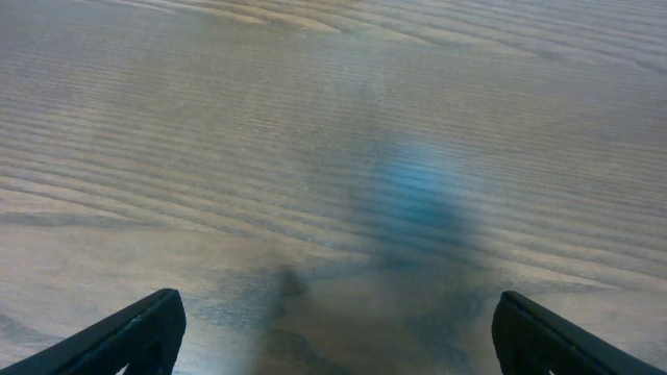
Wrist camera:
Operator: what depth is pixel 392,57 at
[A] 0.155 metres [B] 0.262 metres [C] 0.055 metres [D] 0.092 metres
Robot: [B]
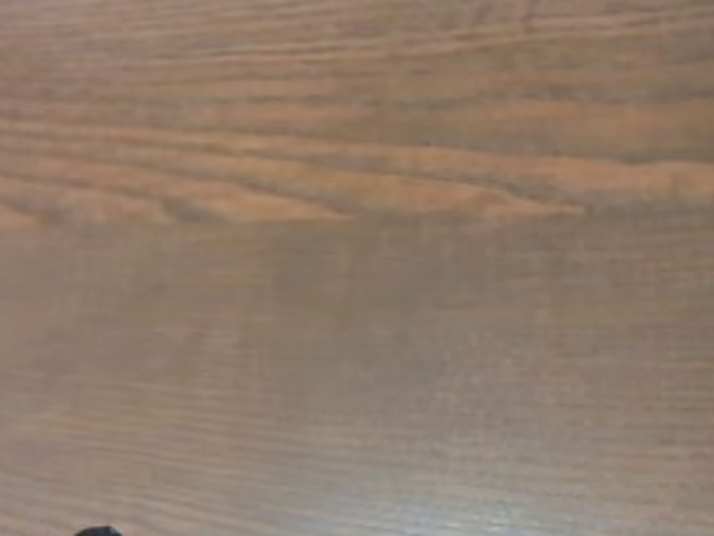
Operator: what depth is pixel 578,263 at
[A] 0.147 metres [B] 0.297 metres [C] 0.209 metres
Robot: [B]
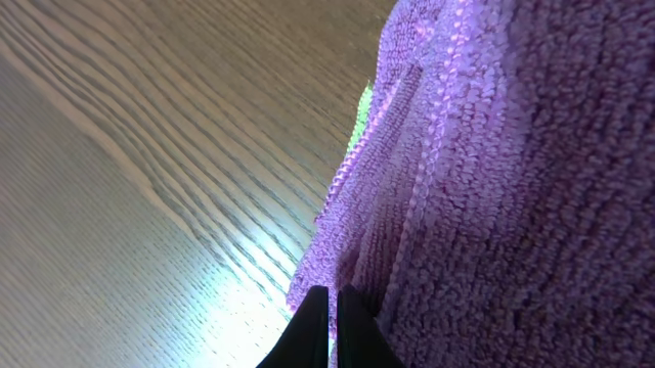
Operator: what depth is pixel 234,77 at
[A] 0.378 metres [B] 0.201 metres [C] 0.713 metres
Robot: [B]
